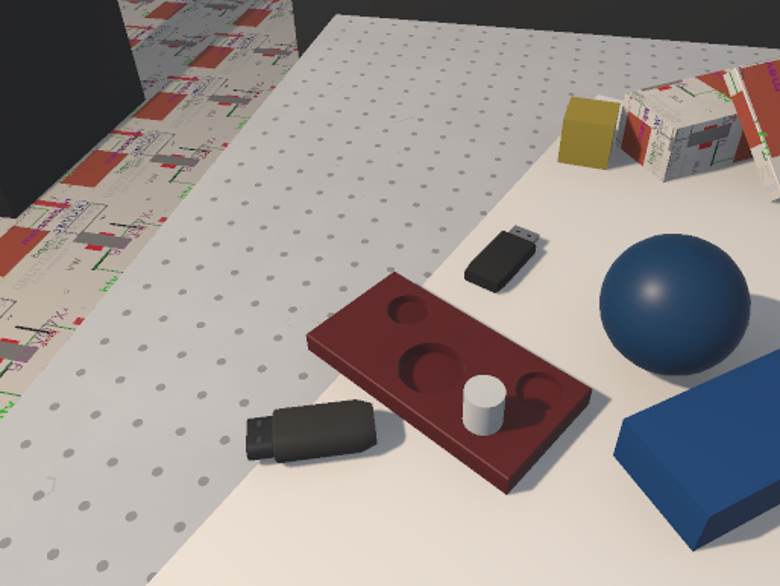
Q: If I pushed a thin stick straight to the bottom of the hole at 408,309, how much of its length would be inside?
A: 0.4cm
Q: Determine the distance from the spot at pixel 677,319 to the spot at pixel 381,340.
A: 11.7cm
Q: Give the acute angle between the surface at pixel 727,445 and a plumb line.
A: 90 degrees
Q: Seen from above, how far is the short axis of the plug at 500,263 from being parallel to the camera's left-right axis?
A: 39 degrees
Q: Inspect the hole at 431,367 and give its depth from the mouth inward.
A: 0.6cm
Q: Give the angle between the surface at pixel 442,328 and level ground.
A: 0 degrees
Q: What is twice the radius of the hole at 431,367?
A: 2.7cm
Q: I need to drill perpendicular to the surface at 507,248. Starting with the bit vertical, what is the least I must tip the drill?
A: 0 degrees
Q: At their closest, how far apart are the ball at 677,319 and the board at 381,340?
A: 1.9cm
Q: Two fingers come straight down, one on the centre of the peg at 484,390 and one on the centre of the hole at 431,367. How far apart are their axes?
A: 3.2cm
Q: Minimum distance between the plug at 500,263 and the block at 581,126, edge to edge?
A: 7.5cm
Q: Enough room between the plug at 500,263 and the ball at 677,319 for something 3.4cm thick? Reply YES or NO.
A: YES
